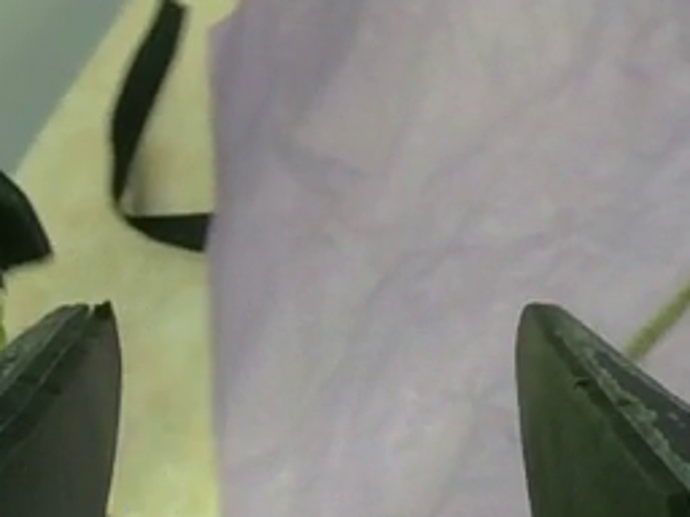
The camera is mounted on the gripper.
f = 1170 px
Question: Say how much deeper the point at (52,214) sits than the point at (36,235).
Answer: Approx. 21.1 inches

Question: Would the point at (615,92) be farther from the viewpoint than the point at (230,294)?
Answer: Nope

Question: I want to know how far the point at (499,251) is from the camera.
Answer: Approx. 18.7 inches

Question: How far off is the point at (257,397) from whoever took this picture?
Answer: Approx. 21.3 inches

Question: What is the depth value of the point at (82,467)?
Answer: Approx. 5.1 inches

